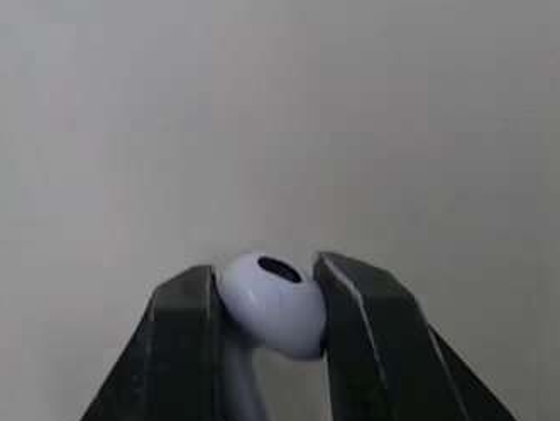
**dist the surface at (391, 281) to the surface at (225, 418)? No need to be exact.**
3 cm

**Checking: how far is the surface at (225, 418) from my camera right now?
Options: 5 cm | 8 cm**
8 cm

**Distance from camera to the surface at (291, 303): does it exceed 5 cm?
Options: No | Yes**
Yes

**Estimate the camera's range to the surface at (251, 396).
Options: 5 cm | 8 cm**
8 cm

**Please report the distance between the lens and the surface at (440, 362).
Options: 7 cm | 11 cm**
7 cm

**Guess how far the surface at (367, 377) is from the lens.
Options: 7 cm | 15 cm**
7 cm

